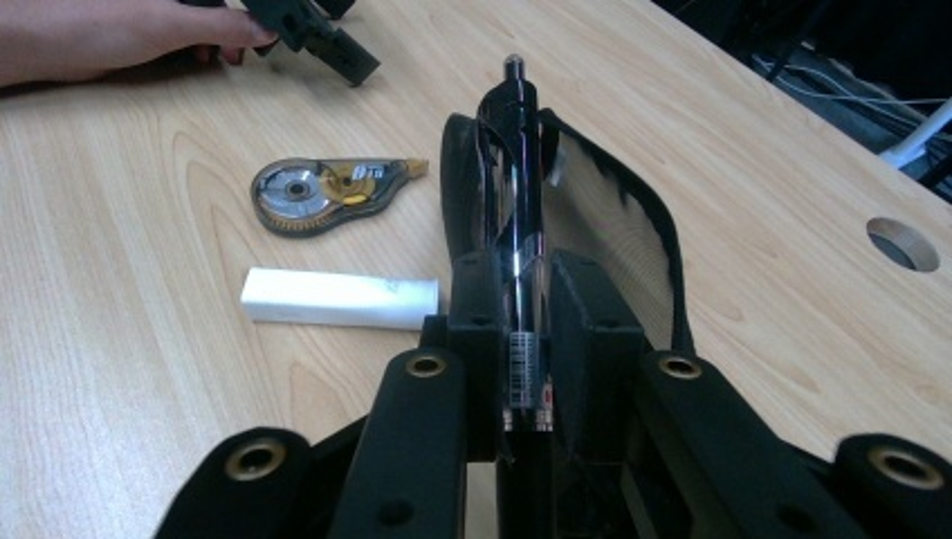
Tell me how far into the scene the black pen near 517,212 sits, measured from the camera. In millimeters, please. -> The range from the camera to the black pen near 517,212 is 122 mm.
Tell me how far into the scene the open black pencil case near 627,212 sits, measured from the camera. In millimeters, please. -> The range from the camera to the open black pencil case near 627,212 is 231 mm.
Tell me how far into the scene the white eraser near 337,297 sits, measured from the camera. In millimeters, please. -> The range from the camera to the white eraser near 337,297 is 224 mm.
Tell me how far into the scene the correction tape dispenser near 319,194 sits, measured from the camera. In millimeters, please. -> The range from the camera to the correction tape dispenser near 319,194 is 267 mm.
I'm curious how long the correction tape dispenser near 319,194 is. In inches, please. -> The estimated length of the correction tape dispenser near 319,194 is 3 in.
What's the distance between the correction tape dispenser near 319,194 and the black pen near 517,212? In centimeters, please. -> A straight line from the correction tape dispenser near 319,194 to the black pen near 517,212 would be 18 cm long.
